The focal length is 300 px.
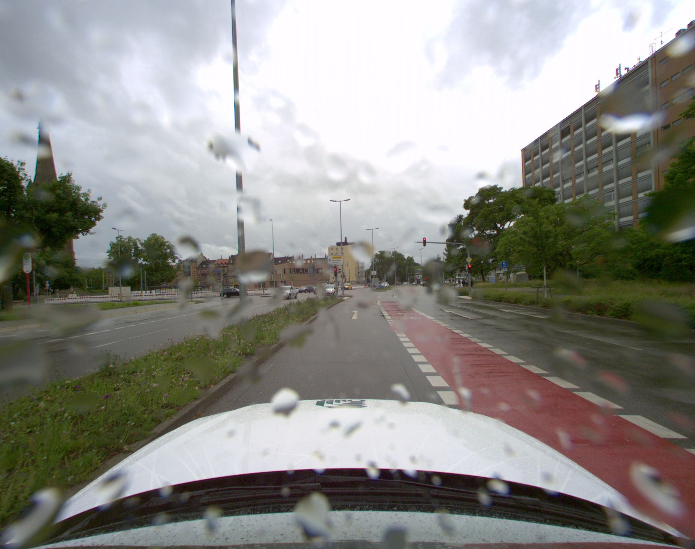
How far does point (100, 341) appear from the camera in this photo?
9.15m

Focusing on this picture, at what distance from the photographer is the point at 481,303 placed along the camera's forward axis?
2117 cm

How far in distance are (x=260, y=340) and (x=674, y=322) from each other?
40.2 ft

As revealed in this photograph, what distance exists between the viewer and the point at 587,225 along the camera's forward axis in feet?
95.8

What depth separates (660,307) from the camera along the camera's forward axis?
9.94 meters

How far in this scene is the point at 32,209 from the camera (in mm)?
19576

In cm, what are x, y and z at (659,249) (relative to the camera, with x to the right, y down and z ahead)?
(2114, -165, 2142)

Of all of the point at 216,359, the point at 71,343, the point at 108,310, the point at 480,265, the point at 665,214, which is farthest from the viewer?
the point at 480,265

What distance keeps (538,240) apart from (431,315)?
7959 mm

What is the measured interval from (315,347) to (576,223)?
2757 centimetres

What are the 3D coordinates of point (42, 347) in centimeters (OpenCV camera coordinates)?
(-921, 218, 870)

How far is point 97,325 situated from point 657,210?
1076 inches

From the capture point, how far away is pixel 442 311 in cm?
1621

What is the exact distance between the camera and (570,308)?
14.1 m

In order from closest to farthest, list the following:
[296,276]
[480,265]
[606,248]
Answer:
[606,248] < [480,265] < [296,276]

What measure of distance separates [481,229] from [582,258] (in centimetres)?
3837

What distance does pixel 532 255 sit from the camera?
17.7 meters

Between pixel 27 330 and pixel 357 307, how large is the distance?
16252 millimetres

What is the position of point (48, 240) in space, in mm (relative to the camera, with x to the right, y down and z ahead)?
(-21106, -2355, 20595)

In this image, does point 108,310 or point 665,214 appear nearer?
point 665,214

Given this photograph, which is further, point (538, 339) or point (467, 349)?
point (538, 339)

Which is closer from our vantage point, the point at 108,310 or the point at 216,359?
the point at 216,359

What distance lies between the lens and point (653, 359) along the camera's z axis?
19.7 feet
